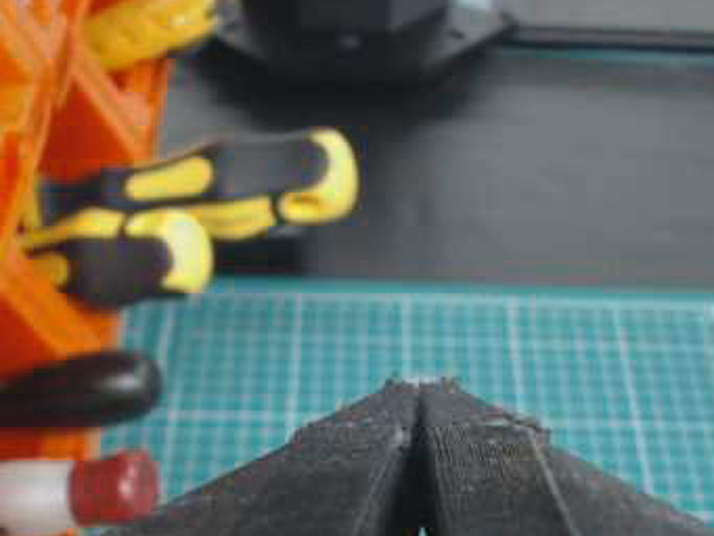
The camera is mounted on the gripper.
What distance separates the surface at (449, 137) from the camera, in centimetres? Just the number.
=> 71.5
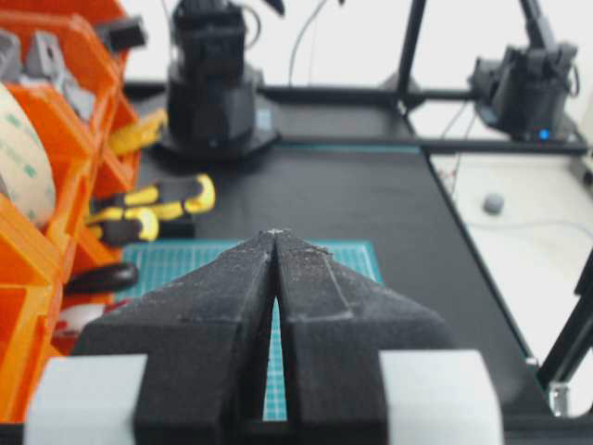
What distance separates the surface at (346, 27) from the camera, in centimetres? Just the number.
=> 209.5
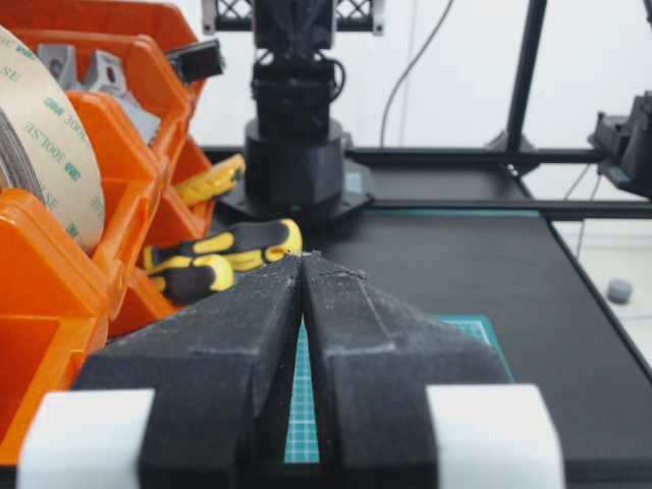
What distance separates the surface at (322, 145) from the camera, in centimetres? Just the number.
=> 74.4
